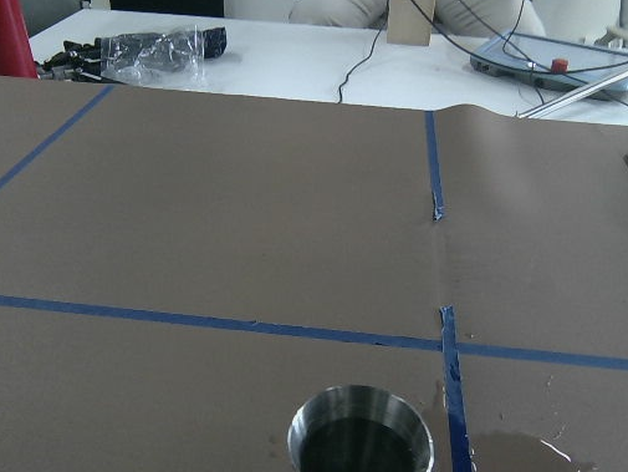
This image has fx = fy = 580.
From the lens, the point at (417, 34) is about 1.237 meters away.
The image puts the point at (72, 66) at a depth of 0.952 meters.
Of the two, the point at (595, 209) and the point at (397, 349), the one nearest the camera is the point at (397, 349).
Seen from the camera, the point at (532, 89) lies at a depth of 1.071 meters.
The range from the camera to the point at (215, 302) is 0.417 meters.
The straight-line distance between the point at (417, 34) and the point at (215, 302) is 0.992 meters.
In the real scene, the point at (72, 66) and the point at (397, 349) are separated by 0.803 meters, point to point.
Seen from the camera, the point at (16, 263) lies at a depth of 0.449 meters.
